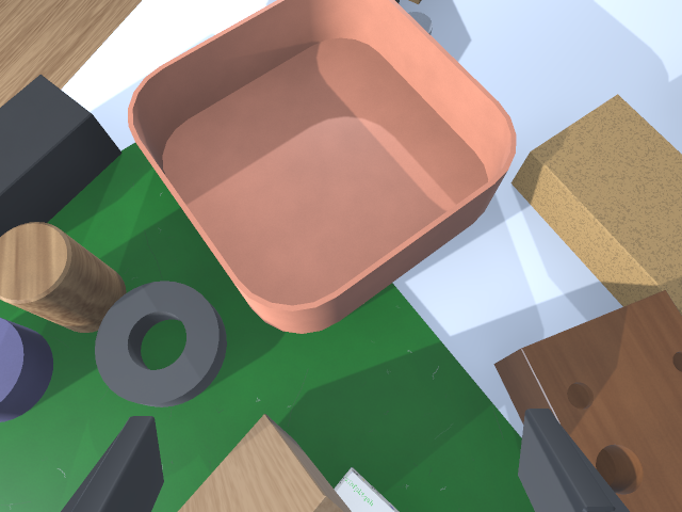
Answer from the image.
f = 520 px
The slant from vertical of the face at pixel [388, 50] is 0 deg.
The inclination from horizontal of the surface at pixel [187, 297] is 0 deg.
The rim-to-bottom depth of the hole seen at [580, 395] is 0.5 cm.
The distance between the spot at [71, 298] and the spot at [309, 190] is 14.8 cm.
